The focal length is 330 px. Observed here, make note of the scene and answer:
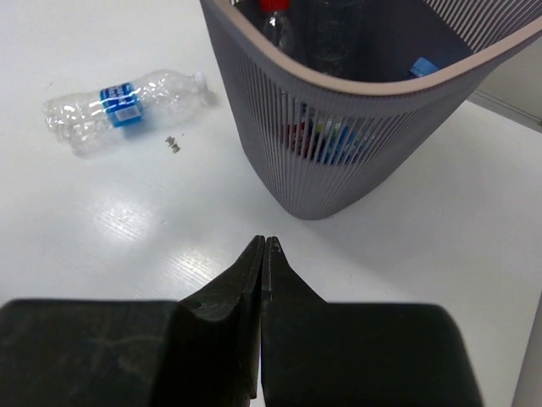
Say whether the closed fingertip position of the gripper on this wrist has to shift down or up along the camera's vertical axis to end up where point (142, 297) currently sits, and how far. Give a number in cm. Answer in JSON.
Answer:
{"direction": "down", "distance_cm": 10.4}

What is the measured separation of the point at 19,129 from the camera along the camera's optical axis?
505 mm

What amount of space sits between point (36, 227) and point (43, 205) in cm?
3.2

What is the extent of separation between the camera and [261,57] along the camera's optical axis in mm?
194

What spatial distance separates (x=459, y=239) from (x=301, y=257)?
0.732 ft

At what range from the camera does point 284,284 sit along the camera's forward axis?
90 mm

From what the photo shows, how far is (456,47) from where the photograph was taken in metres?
0.33

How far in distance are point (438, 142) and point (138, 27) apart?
54.6cm

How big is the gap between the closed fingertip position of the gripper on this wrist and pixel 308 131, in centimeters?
11.6

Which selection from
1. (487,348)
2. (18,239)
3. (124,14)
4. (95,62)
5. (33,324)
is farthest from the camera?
(124,14)

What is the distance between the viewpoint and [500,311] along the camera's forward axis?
428 mm

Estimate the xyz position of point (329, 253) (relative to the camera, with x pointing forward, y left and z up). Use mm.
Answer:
(450, -69, -71)

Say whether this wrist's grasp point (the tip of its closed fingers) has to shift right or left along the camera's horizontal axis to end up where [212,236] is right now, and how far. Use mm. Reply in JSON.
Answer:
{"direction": "left", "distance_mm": 85}

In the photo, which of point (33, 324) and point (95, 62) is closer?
point (33, 324)

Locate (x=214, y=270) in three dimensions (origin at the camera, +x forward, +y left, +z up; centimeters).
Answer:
(43.8, 8.4, -9.1)

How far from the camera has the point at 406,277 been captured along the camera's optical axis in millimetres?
441

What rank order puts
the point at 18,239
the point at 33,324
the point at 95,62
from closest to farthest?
the point at 33,324
the point at 18,239
the point at 95,62

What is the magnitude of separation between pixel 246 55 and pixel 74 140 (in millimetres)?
396

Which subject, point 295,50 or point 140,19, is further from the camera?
point 140,19

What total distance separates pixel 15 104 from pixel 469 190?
28.07 inches

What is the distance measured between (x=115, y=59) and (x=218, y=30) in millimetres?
409

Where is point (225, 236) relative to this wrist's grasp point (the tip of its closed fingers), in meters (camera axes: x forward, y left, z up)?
(0.306, 0.066, -0.029)

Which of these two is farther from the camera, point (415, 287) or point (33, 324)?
point (415, 287)

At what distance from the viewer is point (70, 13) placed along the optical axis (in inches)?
23.21

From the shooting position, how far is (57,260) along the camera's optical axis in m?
0.44

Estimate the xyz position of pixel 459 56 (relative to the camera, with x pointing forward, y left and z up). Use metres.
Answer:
(0.334, -0.184, 0.147)

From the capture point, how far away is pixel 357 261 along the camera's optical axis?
0.45 metres
